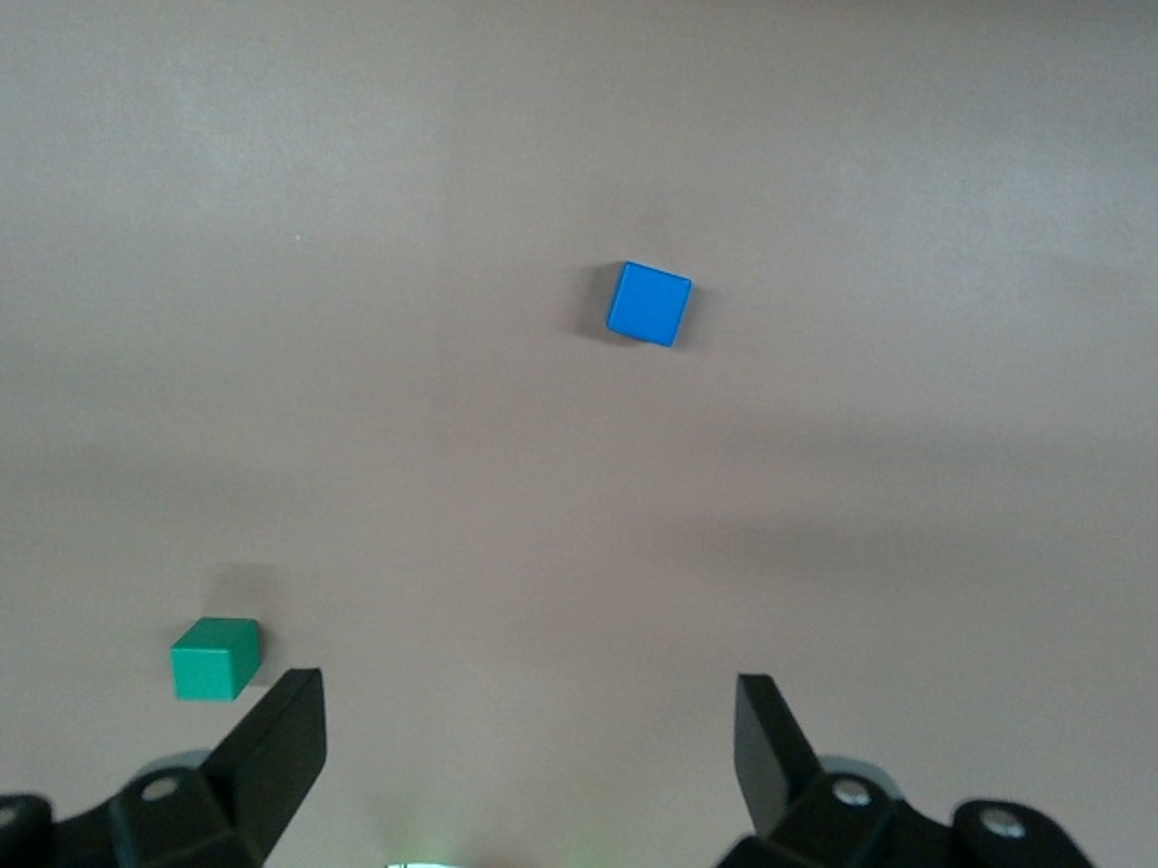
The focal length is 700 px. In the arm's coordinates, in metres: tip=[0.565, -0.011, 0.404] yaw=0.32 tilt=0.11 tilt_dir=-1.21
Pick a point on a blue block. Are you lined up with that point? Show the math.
Blue block: pixel (648, 302)
Spot straight below the gripper: (562, 398)
Offset right in the picture ~ 0.063 m
Offset up in the picture ~ 0.077 m
Picture right, in the arm's axes = (cos(yaw), sin(yaw)) = (cos(0.32), sin(0.32)) = (0.949, 0.315)
Picture up, in the arm's axes = (-sin(yaw), cos(yaw)) = (-0.315, 0.949)
Move = offset right * picture right + offset up * picture up = 0.063 * (0.949, 0.315) + 0.077 * (-0.315, 0.949) = (0.036, 0.093) m
Target = tip + move = (0.565, -0.011) + (0.036, 0.093) = (0.601, 0.082) m
Length of the move = sqrt(0.036**2 + 0.093**2) = 0.100 m
Lined up (within 0.02 m)? 0.100 >= 0.02, so no
